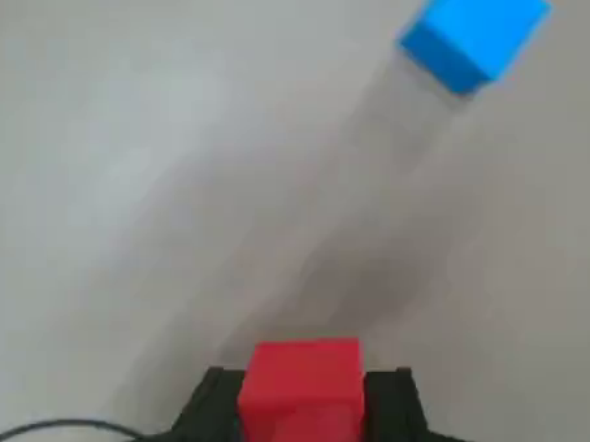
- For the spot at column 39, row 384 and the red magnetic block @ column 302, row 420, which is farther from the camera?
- The spot at column 39, row 384.
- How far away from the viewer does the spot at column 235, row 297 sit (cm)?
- 20.8 centimeters.
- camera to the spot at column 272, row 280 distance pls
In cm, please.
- 20.9 centimeters.
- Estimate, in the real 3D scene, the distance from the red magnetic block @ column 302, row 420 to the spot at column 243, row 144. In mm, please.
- 116 millimeters.
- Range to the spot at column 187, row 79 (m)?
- 0.200 meters.
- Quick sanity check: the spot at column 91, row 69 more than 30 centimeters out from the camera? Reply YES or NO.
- NO.
